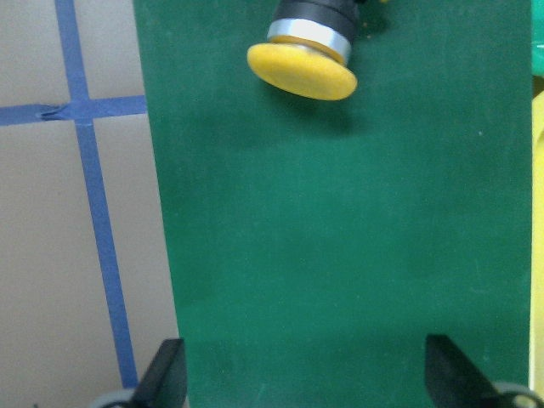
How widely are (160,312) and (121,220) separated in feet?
0.19

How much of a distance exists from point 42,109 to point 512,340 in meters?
0.26

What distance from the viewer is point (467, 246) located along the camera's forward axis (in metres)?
0.16

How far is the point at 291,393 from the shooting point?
16.8cm

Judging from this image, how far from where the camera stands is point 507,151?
0.508 feet

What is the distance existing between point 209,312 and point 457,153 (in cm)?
11.7

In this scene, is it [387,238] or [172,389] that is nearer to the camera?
[172,389]

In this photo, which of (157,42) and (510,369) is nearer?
(157,42)

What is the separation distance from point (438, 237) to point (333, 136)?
0.06 metres

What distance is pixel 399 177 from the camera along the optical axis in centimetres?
15.6

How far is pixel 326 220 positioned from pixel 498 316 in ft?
0.28

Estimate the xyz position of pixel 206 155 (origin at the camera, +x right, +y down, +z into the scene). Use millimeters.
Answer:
(-26, -18, 151)

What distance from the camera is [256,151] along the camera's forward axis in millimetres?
152

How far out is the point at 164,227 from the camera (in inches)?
6.09

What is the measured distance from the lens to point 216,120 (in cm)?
15.0

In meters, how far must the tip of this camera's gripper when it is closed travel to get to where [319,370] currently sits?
0.02

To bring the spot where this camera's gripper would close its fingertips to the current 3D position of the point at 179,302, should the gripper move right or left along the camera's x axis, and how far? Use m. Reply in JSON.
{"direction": "left", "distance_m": 0.050}

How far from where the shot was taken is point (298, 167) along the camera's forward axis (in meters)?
0.15

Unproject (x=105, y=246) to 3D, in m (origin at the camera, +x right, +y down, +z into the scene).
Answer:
(-0.097, 0.024, 0.229)

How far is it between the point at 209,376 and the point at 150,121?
107 millimetres

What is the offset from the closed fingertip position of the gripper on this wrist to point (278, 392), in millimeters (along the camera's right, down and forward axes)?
(-10, 22, 8)

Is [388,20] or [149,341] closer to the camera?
[388,20]

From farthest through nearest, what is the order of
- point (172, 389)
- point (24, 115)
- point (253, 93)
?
point (24, 115), point (253, 93), point (172, 389)

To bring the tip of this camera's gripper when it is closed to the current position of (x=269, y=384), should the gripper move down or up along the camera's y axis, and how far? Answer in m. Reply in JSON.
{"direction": "down", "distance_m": 0.019}

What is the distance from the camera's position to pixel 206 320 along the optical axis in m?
0.16

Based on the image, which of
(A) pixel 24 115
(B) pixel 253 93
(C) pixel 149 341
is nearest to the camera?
(B) pixel 253 93

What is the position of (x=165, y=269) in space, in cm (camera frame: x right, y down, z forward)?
(-6.4, 3.9, 23.2)
